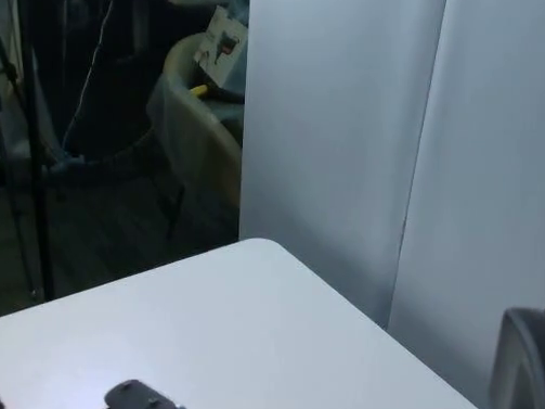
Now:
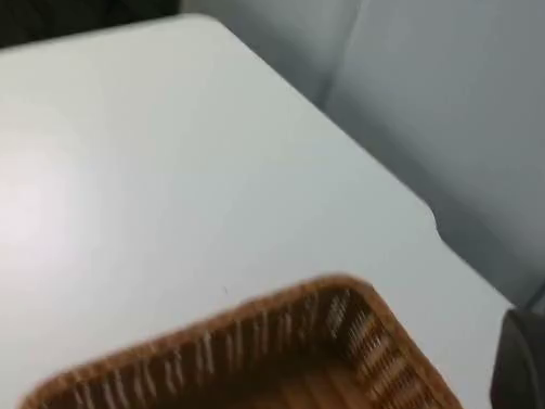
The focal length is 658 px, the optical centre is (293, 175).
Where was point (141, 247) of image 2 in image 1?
out of view
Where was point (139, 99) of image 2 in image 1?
[205, 327]
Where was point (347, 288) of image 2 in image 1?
out of view
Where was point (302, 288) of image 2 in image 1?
out of view
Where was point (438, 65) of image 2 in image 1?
[493, 276]
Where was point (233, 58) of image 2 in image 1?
[292, 277]
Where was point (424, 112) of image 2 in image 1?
[486, 323]
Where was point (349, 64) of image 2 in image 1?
[405, 276]
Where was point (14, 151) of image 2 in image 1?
[88, 391]
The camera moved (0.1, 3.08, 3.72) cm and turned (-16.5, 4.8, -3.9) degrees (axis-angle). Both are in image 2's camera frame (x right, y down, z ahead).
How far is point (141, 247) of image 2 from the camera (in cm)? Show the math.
Match in image 1: out of view, so can't triangulate
Depth by eye ≈ 63.4 cm
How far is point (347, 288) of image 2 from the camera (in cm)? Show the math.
Match in image 1: out of view, so can't triangulate
Depth by eye ≈ 56.3 cm
